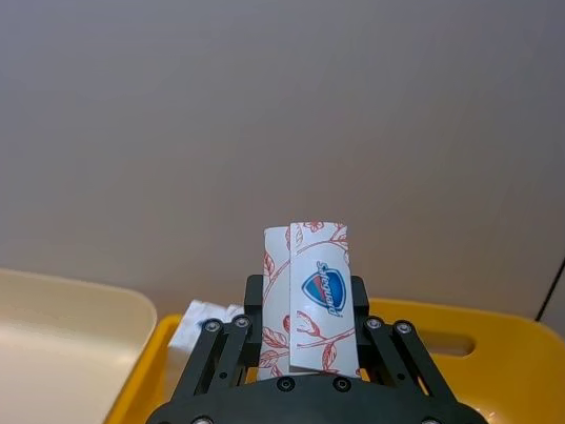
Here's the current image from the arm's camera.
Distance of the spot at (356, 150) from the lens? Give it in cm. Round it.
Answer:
The camera is 35 cm from the spot at (356, 150).
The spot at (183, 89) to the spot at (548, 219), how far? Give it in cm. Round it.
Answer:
roughly 33 cm
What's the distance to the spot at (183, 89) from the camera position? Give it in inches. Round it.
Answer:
About 13 in from the camera.
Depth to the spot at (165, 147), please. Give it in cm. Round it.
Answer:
37 cm from the camera.
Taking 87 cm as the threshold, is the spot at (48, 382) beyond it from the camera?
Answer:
no
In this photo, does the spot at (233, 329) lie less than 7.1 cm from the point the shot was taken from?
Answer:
no
